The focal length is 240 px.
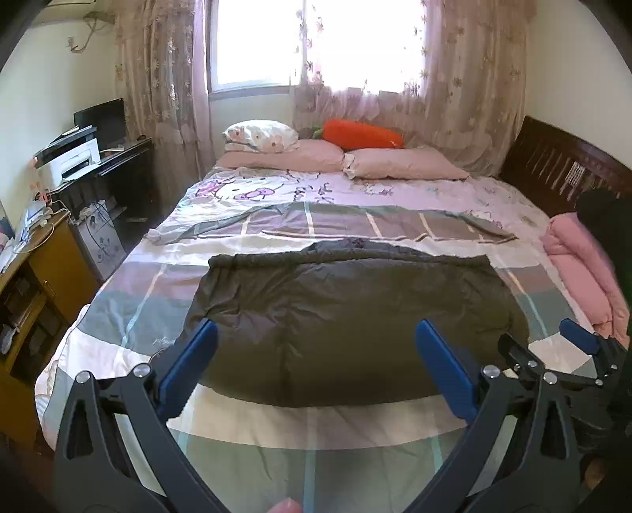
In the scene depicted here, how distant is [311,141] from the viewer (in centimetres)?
144.2

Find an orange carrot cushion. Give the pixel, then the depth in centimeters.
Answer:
[362, 133], 144.5 centimeters

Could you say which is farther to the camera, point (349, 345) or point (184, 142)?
point (184, 142)

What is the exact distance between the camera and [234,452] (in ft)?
0.89

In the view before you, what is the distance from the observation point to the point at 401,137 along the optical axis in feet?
5.03

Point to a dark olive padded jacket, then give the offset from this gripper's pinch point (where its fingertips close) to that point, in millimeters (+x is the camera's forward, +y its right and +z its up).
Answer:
[355,323], offset (196, 54, -60)

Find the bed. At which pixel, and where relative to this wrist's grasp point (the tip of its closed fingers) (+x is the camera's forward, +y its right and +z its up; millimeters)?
(316, 441), offset (171, -2, -261)

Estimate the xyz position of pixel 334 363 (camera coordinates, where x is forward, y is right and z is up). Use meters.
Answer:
(0.302, 0.023, -0.144)

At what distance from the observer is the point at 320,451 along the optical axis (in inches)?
11.30

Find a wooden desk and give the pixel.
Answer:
[43, 268]

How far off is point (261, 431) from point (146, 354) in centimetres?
29.3

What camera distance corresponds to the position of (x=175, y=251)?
27.44 inches

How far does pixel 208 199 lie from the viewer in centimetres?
100.4

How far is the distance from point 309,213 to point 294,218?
0.07 m

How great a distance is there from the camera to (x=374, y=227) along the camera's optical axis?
32.96 inches

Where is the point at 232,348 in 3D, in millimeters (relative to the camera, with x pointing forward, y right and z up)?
(301, -116, -127)

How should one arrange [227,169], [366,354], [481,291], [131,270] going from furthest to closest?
[227,169]
[131,270]
[481,291]
[366,354]

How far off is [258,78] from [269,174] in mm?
953

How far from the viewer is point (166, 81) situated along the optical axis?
117.4 centimetres

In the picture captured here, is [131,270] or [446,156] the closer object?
[131,270]

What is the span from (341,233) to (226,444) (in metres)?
0.68
